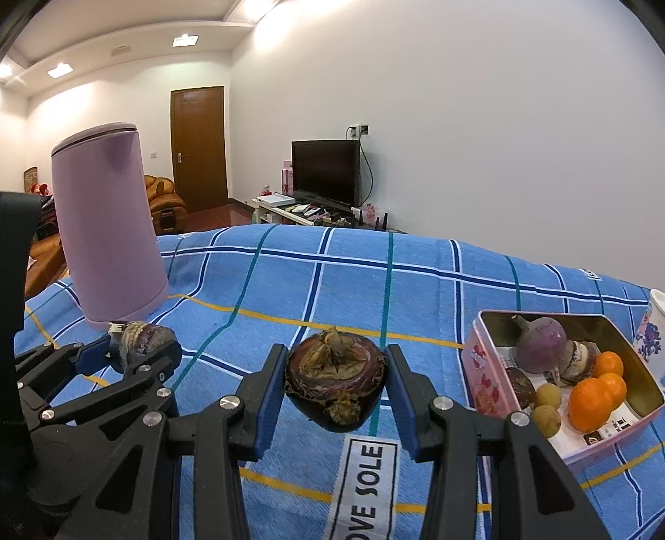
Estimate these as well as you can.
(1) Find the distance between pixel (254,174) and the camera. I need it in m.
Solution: 3.193 m
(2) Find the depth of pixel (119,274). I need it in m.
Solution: 0.229 m
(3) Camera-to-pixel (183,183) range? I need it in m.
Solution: 3.588 m
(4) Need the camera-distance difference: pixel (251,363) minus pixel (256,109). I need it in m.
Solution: -2.541 m
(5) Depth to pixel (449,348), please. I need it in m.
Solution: 0.232 m
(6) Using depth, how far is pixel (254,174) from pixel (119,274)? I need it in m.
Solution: 3.300 m
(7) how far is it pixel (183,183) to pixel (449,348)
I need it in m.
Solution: 4.398 m
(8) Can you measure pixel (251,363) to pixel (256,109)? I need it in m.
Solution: 3.369 m
